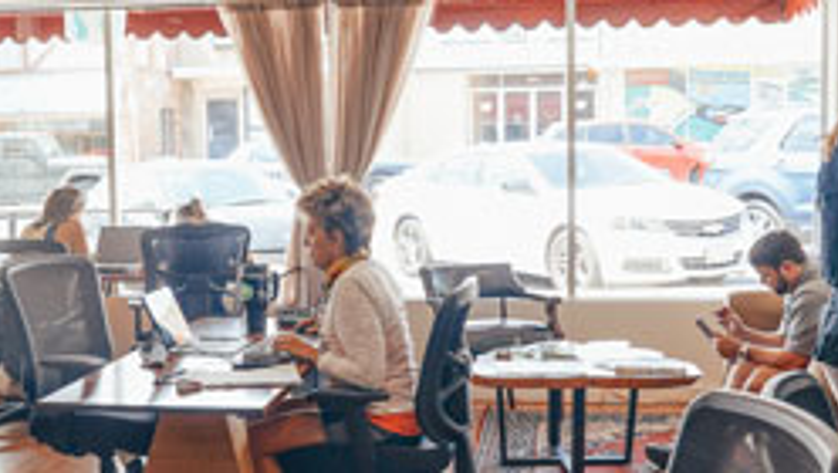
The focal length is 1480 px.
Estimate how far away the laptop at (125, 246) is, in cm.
734.8
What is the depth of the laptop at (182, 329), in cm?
421.1
